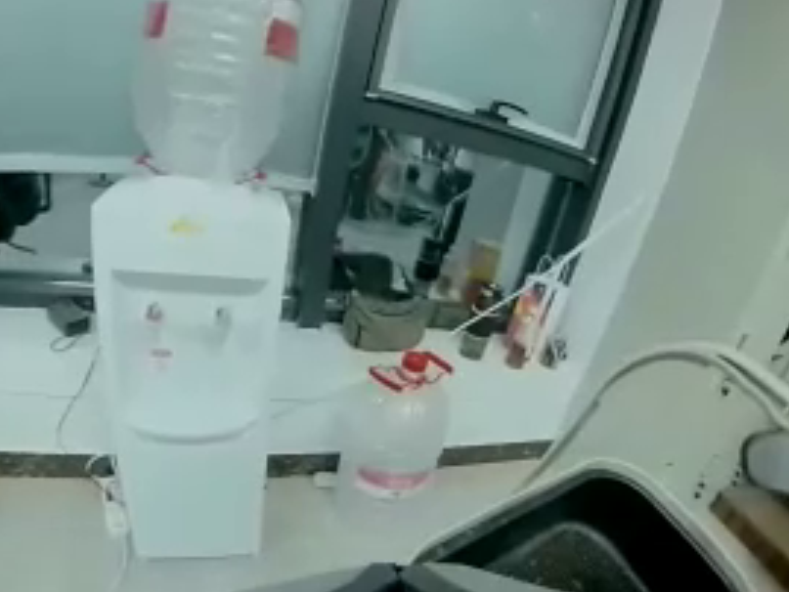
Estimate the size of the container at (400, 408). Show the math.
Actual span ≈ 38.3 cm
Edge pixels: (388, 500), (402, 354)
Span in the image = √((402 - 388)² + (500 - 354)²) = 147 px
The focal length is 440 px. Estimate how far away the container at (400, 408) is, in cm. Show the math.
Distance from the camera = focal length × actual span / span in the image = 440 × 38.3 / 147 = 114.6 cm
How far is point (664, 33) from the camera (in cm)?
115.2
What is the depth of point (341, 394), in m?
1.23
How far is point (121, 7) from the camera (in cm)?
82.9
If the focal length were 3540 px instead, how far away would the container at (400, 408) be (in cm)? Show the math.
Distance from the camera = focal length × actual span / span in the image = 3540 × 38.3 / 147 = 922.3 cm
